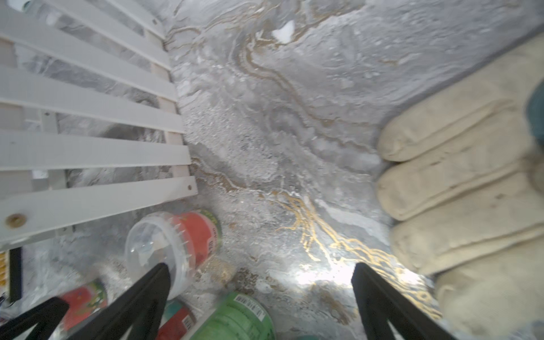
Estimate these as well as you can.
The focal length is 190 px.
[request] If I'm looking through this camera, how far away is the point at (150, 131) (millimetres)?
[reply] The camera is 254 mm from the point at (150, 131).
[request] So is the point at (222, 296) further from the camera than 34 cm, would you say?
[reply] Nope.
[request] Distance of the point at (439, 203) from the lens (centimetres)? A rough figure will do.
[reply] It's about 13 cm away.
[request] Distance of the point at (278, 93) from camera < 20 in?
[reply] Yep.
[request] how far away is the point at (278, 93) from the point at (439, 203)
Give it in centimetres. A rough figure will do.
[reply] Estimated: 15 cm.
